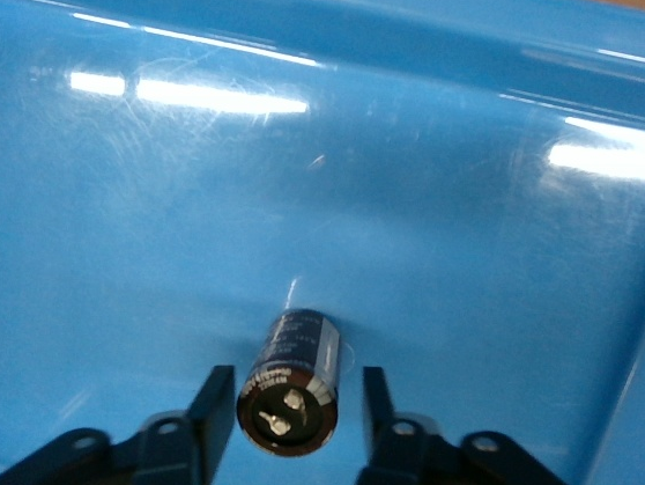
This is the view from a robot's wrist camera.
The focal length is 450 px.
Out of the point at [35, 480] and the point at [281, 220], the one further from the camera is the point at [281, 220].
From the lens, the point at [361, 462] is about 0.188 metres away.
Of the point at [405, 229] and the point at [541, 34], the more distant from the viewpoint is the point at [405, 229].
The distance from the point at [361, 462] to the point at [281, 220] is 0.108 metres.
